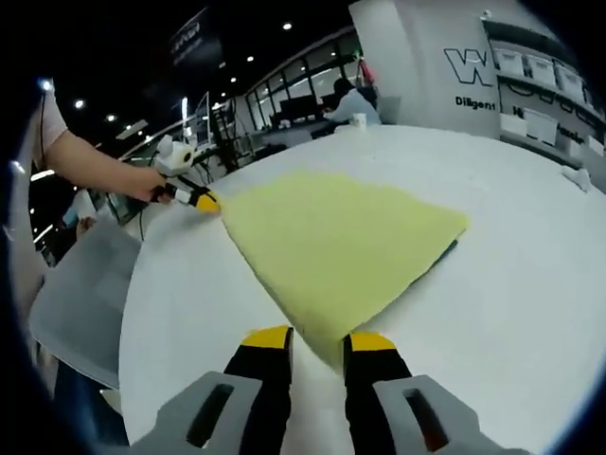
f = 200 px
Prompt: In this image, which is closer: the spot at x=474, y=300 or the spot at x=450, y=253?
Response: spot at x=474, y=300

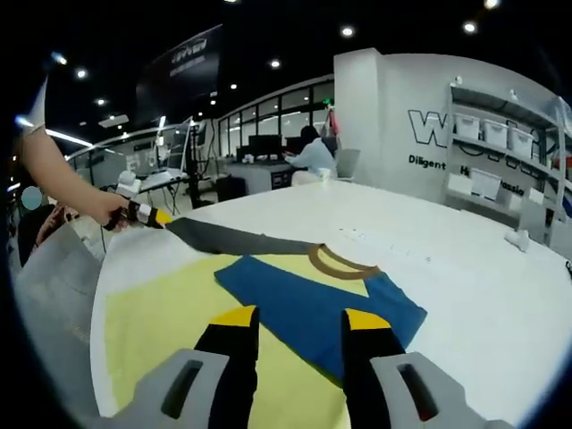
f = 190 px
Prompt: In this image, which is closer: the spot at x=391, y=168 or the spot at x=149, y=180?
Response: spot at x=149, y=180

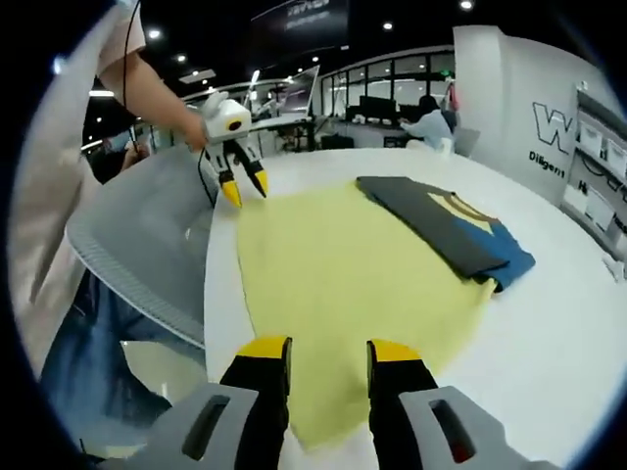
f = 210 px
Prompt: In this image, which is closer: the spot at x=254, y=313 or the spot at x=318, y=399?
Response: spot at x=318, y=399

